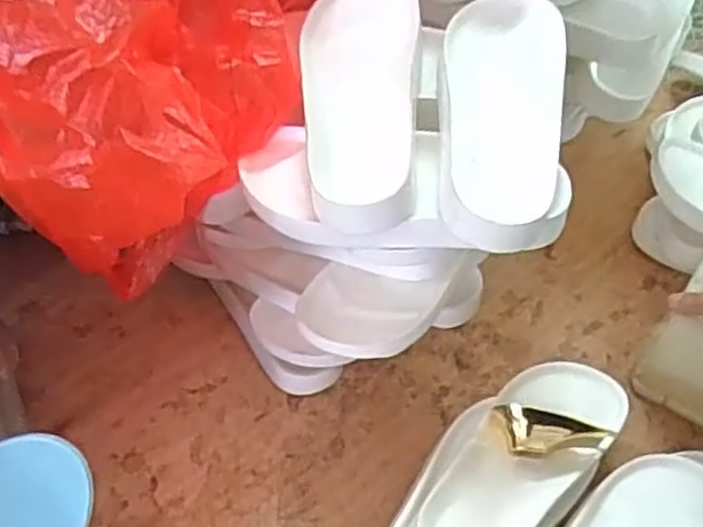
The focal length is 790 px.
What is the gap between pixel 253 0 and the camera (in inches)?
23.73

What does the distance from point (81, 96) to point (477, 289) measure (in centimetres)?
43.6

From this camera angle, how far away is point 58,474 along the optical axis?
1.395 ft

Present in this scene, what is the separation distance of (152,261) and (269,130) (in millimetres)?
145

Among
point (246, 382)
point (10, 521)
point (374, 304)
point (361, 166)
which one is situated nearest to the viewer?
point (10, 521)

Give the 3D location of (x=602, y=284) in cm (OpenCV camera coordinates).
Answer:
(26.2, 2.1, 82.1)

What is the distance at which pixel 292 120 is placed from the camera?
1.984ft

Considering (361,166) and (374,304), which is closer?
(361,166)

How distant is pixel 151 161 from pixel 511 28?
327 millimetres

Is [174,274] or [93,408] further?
[174,274]

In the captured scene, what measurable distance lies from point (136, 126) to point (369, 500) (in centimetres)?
37.1

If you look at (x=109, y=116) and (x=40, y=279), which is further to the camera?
(x=40, y=279)

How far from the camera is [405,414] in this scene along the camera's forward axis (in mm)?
730

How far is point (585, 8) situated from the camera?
72.5 centimetres

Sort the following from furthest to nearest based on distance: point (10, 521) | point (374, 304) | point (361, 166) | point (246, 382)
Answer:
point (246, 382) → point (374, 304) → point (361, 166) → point (10, 521)

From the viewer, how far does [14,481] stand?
436 millimetres

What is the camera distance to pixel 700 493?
2.103 ft

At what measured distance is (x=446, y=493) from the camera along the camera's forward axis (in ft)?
1.96

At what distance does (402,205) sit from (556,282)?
32.4 centimetres

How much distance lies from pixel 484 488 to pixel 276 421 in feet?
0.68

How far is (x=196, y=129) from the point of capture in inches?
21.00

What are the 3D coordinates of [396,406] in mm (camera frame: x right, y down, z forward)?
(42, 133, 734)

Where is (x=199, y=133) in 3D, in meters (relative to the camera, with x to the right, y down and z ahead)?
(-0.101, -0.087, 0.537)
